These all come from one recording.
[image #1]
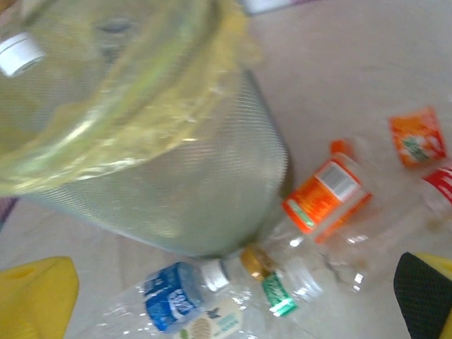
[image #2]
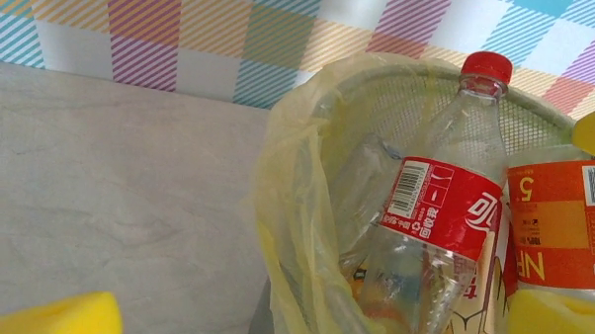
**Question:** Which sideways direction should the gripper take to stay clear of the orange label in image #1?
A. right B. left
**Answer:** B. left

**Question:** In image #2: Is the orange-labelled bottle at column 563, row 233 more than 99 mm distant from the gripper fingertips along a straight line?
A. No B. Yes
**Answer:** B. Yes

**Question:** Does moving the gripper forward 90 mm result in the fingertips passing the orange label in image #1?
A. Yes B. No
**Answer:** B. No

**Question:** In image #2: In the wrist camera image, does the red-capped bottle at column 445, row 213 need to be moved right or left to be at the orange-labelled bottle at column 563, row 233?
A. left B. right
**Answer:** B. right

